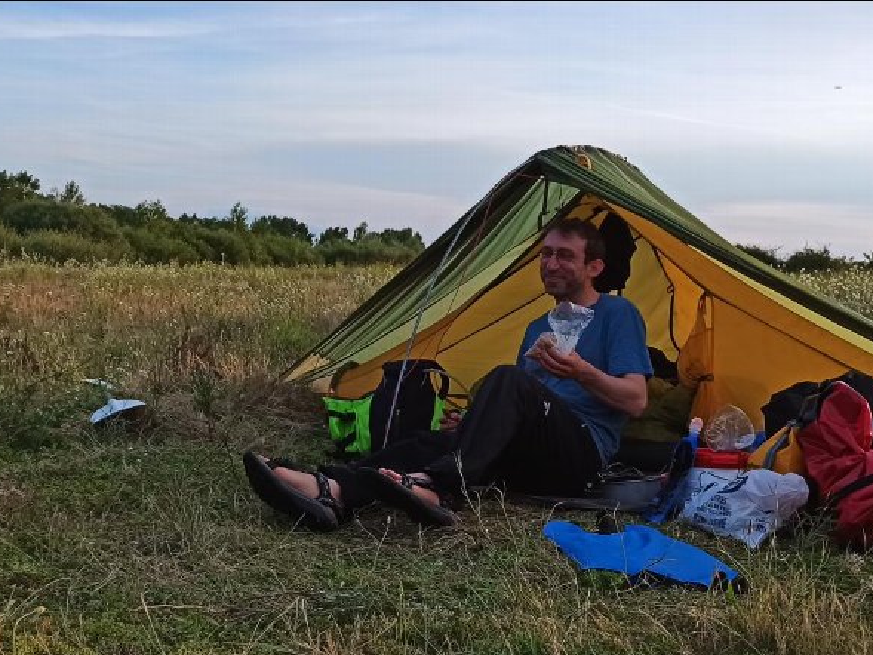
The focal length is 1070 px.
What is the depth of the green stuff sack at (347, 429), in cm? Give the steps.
Edge pixels: (347, 398), (347, 457)
Real size ~ 26.1 cm
Apparent size = 457 - 398 = 59 px
Distance = focal length * real size / apparent size = 1070 * 26.1 / 59 = 473.3 cm
